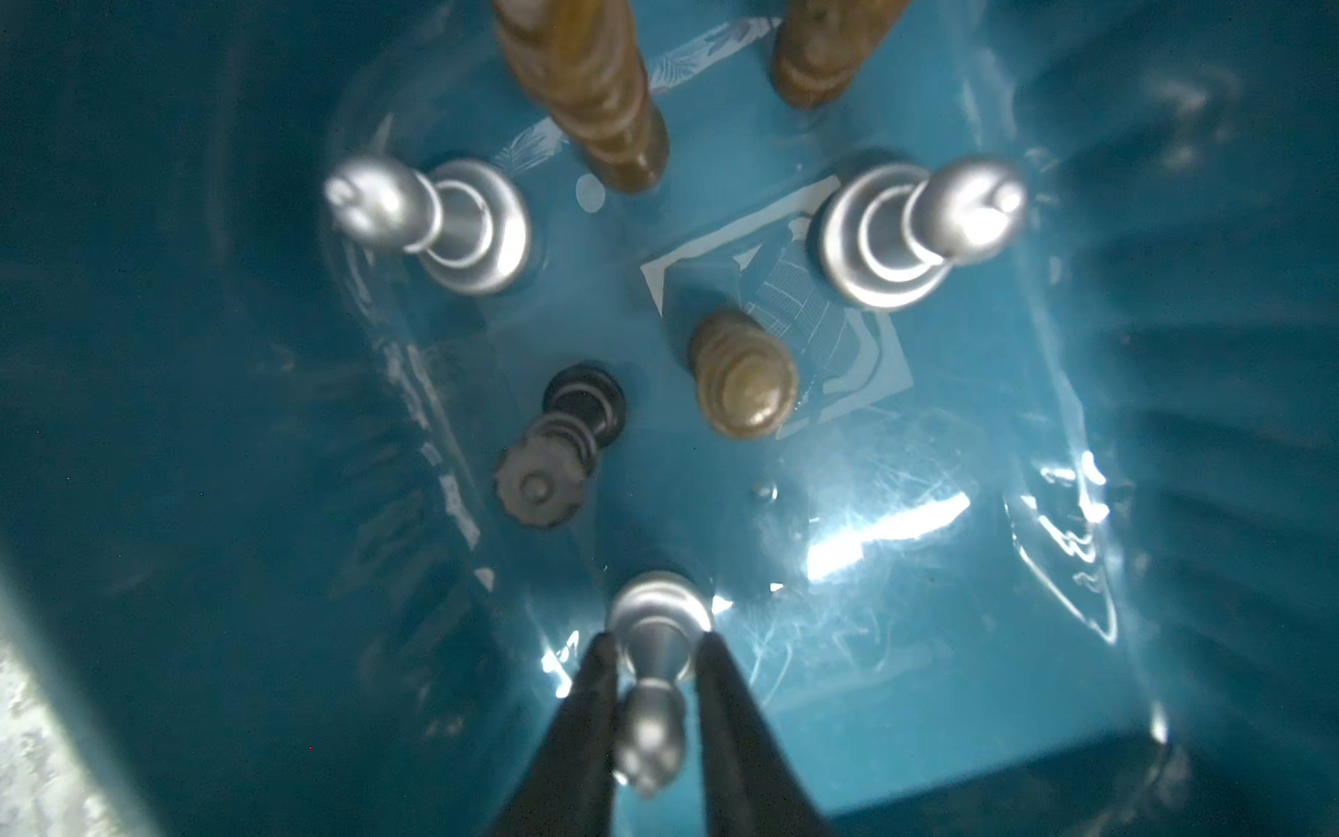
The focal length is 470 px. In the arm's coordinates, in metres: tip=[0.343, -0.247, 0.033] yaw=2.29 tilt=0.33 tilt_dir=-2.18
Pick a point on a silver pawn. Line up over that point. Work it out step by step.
Silver pawn: at (657, 616)
Going straight down, the gripper lands at: (660, 661)
Gap right in the image ≈ 0.000 m
Gap up in the image ≈ 0.007 m
Image right, in the arm's axes = (cos(yaw), sin(yaw)) = (cos(2.29), sin(2.29)) = (-0.659, 0.752)
Image up, in the arm's axes = (-sin(yaw), cos(yaw)) = (-0.752, -0.659)
Move = gap right * image right + gap up * image up = 0.000 * (-0.659, 0.752) + 0.007 * (-0.752, -0.659) = (-0.005, -0.005) m
New position = tip + move = (0.343, -0.247) + (-0.005, -0.005) = (0.338, -0.252) m
Length of the move = sqrt((-0.005)^2 + (-0.005)^2) = 0.007 m
Lined up already (within 0.02 m)? 0.007 < 0.02, so yes
